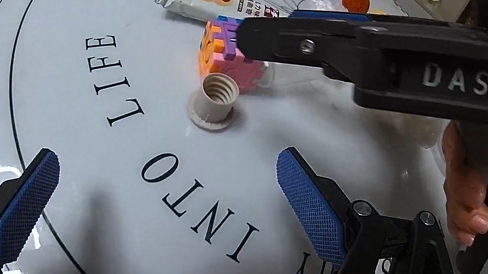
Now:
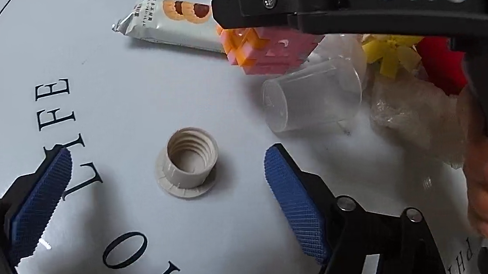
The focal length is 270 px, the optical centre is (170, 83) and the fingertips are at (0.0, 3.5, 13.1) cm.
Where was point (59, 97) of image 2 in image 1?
[107, 48]
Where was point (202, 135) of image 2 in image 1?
[225, 79]
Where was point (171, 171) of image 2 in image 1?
[199, 108]
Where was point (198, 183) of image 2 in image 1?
[221, 119]
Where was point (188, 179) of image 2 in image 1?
[216, 111]
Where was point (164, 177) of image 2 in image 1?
[194, 112]
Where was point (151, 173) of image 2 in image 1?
[184, 109]
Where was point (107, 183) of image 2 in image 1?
[147, 114]
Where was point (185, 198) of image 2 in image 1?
[209, 130]
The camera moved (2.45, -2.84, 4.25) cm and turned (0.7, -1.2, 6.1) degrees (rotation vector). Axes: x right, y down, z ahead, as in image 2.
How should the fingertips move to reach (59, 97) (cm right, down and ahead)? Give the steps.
Match in image 1: (107, 48)
Lens distortion: too large to triangulate
Depth ≈ 16.4 cm
Right of the camera ≈ -7.1 cm
Down from the camera ≈ 0.9 cm
Offset = (right, down, depth) - fingertips = (-7.1, 0.9, 16.4) - (0.0, 3.5, 13.1) = (-7.1, -2.6, 3.3) cm
Is that point where the fingertips would close? no
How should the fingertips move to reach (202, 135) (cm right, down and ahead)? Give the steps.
Match in image 1: (225, 79)
Lens distortion: small
With the camera's turn undone = (225, 79) rotated by (-0.7, 1.2, -6.1) degrees = (230, 76)
Parallax in y = 76 - 135 = -59 px
Pixels from centre = 76 - 83 = -7 px
Depth = (focal length * move down - pixels from centre * move ahead) / parallax = (270 * (-2.84) - (-7) * 4.25) / (-59) = (-766.8 - (-29.75)) / (-59) = -737.05 / (-59) = 12.5 cm
Right of the camera = (x - centre x) * depth / focal length = (202 - 170) * 12.5 / 270 = 1.5 cm
Down from the camera = (y - centre y) * depth / focal length = (135 - 83) * 12.5 / 270 = 2.4 cm
Offset = (right, down, depth) - fingertips = (1.5, 2.4, 12.5) - (0.0, 3.5, 13.1) = (1.5, -1.1, -0.6) cm
Is that point where the fingertips would close? maybe
